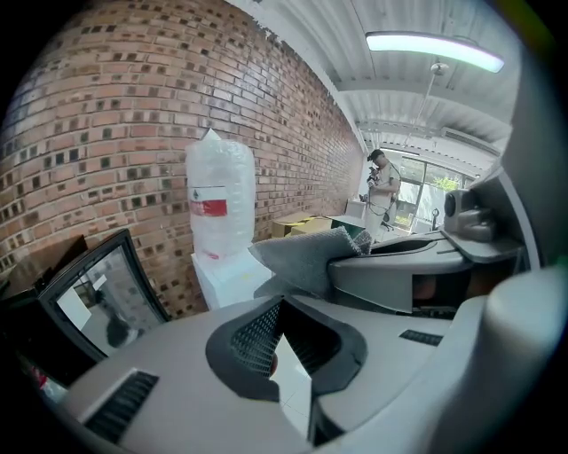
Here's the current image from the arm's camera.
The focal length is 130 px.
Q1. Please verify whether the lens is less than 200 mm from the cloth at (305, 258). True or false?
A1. true

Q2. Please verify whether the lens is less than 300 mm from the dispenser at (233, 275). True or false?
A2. false

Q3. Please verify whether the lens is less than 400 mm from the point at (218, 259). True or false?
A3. false

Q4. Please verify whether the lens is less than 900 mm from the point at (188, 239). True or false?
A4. true

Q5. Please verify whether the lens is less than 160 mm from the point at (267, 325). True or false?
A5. true

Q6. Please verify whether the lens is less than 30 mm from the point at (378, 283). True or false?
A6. false

